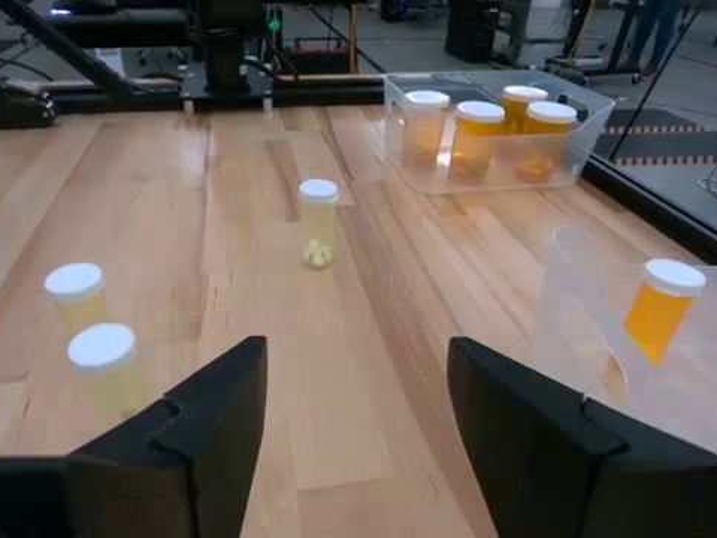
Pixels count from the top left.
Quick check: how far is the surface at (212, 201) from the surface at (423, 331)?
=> Best guess: 24.1 cm.
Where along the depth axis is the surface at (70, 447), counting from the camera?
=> 22.3 cm.
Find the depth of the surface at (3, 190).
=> It's about 43.1 cm away.
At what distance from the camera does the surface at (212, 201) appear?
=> I'd estimate 44.0 cm.
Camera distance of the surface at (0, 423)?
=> About 22.9 cm from the camera.
